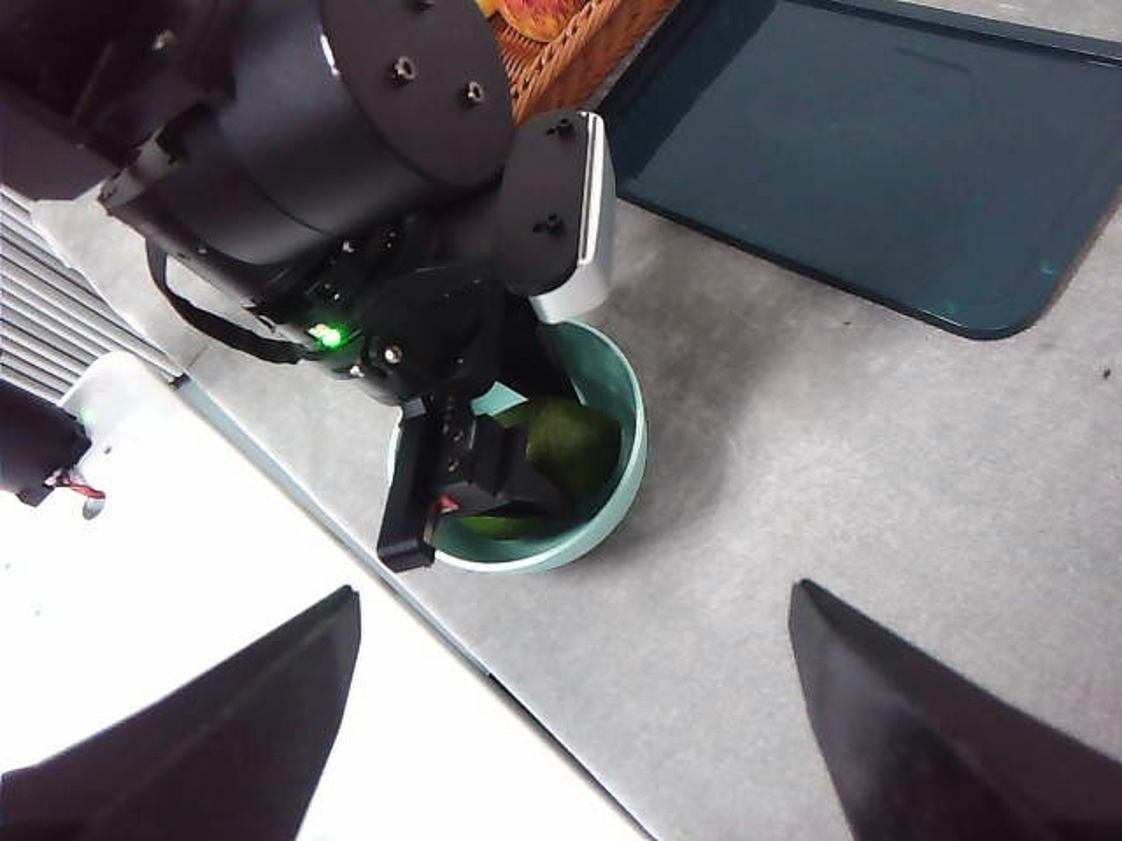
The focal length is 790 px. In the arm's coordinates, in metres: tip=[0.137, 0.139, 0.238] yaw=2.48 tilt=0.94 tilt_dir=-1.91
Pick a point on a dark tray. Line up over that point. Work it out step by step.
Dark tray: at (877, 158)
Going straight down, the gripper lands at: (799, 755)
Offset right in the image ≈ 0.074 m
Offset up in the image ≈ 0.269 m
Image right, in the arm's axes = (cos(yaw), sin(yaw)) = (cos(2.48), sin(2.48)) = (-0.789, 0.614)
Image up, in the arm's axes = (-sin(yaw), cos(yaw)) = (-0.614, -0.789)
Move = offset right × image right + offset up × image up = 0.074 × (-0.789, 0.614) + 0.269 × (-0.614, -0.789) = (-0.224, -0.167) m
New position = tip + move = (0.137, 0.139) + (-0.224, -0.167) = (-0.087, -0.028) m
Distance to move = √((-0.224)² + (-0.167)²) = 0.279 m
Lined up already (within 0.02 m)? 0.279 ≥ 0.02, so no
